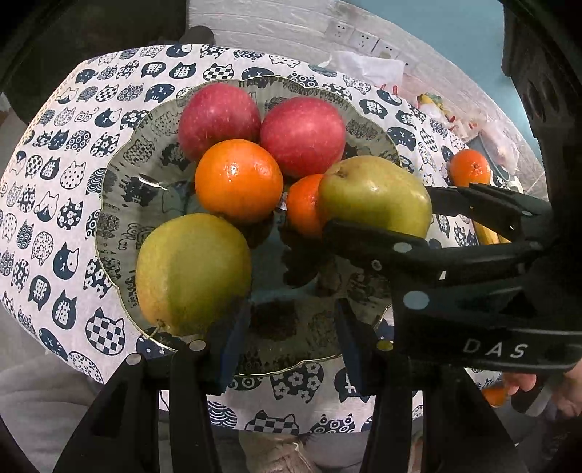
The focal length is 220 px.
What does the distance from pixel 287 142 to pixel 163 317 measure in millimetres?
133

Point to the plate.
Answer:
[120, 175]

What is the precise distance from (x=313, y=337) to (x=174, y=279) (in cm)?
11.2

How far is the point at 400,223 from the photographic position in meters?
0.102

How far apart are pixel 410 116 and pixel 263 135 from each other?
22.8cm

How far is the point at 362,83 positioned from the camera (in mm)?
240

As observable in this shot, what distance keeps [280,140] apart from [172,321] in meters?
0.132

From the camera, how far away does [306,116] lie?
0.140 metres

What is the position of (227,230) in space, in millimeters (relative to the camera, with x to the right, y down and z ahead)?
(-36, -9, 126)

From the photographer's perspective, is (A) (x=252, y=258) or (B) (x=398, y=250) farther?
(A) (x=252, y=258)

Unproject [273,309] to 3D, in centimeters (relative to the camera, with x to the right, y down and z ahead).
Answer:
(-1.3, 4.9, 16.6)

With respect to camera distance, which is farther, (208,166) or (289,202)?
(289,202)

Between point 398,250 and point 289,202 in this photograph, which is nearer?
point 398,250

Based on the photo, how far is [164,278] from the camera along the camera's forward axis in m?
0.092

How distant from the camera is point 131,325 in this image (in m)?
0.128

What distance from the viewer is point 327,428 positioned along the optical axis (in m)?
0.132

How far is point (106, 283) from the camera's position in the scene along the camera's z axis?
134 mm

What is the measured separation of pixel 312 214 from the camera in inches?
5.59

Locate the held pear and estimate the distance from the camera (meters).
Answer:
[374,196], 0.099 meters

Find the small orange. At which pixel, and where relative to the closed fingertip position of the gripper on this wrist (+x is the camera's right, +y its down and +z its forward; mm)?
(304, 205), offset (10, -61, 12)
